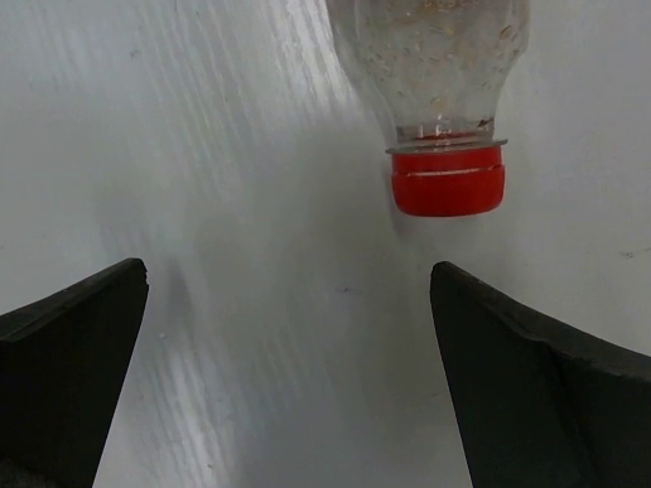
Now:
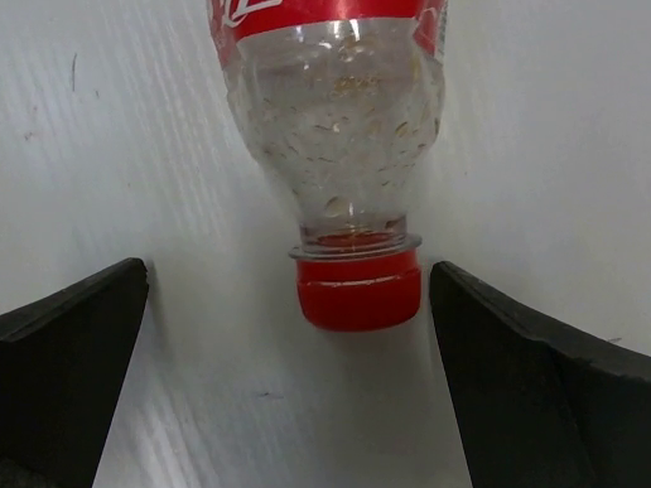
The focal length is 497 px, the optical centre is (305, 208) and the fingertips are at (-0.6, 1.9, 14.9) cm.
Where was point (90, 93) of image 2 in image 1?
[192, 16]
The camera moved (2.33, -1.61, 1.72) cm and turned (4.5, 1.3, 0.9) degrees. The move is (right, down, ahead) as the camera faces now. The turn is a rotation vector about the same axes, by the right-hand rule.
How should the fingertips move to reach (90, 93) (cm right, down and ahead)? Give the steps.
Match in image 1: (192, 16)
Lens distortion: small
With the camera's turn undone = (192, 16) rotated by (-4.5, -1.3, -0.9) degrees = (181, 61)
Shift in x = 181 - 90 = 91 px
Pixels from centre = 181 - 305 = -124 px
Depth = (focal length × move right - pixels from centre × move ahead) / shift = (497 × 2.33 - (-124) × 1.72) / 91 = (1158.01 - (-213.28)) / 91 = 1371.29 / 91 = 15.1 cm
Right of the camera = (x - centre x) × depth / focal length = (90 - 305) × 15.1 / 497 = -6.5 cm
Down from the camera = (y - centre y) × depth / focal length = (93 - 208) × 15.1 / 497 = -3.5 cm
Offset = (right, down, depth) - fingertips = (-6.5, -3.5, 15.1) - (-0.6, 1.9, 14.9) = (-5.9, -5.4, 0.2) cm
Between the fingers? no
